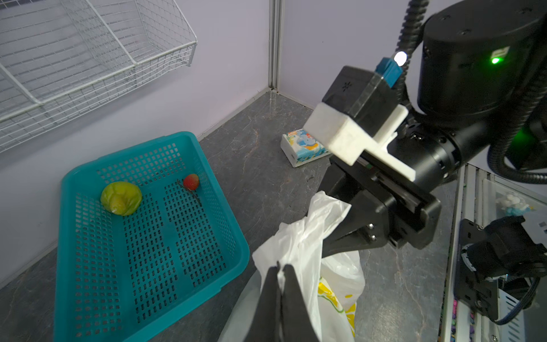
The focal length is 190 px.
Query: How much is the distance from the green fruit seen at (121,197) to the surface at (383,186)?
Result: roughly 48.9 cm
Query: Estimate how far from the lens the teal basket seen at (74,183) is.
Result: roughly 38.8 cm
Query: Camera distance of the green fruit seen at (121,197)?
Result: roughly 40.8 cm
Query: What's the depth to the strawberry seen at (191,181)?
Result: roughly 48.0 cm
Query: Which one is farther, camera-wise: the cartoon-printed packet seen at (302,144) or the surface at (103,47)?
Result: the cartoon-printed packet seen at (302,144)
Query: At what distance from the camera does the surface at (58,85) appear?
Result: roughly 32.8 cm
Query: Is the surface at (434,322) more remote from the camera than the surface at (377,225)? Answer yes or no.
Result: yes
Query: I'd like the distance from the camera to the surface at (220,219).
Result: roughly 40.4 cm
